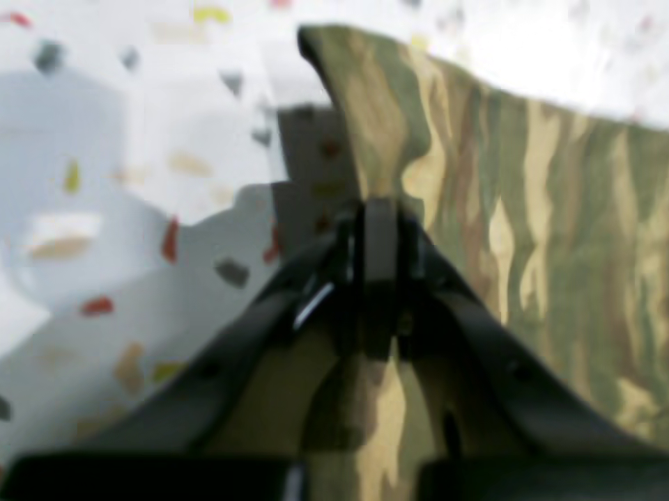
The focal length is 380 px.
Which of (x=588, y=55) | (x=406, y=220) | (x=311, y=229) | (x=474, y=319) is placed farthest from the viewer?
(x=588, y=55)

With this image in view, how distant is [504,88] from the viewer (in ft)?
0.597

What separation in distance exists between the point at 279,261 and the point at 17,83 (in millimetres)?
95

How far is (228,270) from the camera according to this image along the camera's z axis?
133 millimetres

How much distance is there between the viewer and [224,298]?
0.131 meters

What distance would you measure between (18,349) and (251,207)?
3.03 inches

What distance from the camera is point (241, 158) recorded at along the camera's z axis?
0.457ft

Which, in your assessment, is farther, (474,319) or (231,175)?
(231,175)

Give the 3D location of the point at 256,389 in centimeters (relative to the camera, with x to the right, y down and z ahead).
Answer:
(-1.3, 2.4, 6.7)

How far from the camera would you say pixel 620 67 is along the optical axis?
0.699 feet

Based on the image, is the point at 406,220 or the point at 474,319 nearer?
the point at 474,319

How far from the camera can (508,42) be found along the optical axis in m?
0.187

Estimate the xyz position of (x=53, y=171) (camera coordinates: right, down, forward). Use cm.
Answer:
(-8.4, -2.4, 12.3)

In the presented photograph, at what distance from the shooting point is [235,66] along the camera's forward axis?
0.144 metres

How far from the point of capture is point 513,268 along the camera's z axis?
0.528 ft

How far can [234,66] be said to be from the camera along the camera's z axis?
5.65 inches

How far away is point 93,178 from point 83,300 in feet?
0.124

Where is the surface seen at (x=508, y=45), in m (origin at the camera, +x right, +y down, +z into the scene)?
(0.090, -0.106, 0.187)

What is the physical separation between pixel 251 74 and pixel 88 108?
0.054 meters

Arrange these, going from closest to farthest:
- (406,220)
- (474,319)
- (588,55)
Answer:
(474,319) < (406,220) < (588,55)

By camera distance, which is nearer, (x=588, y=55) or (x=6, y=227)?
(x=6, y=227)

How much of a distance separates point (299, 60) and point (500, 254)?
4.54 inches

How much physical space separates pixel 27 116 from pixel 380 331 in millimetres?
124
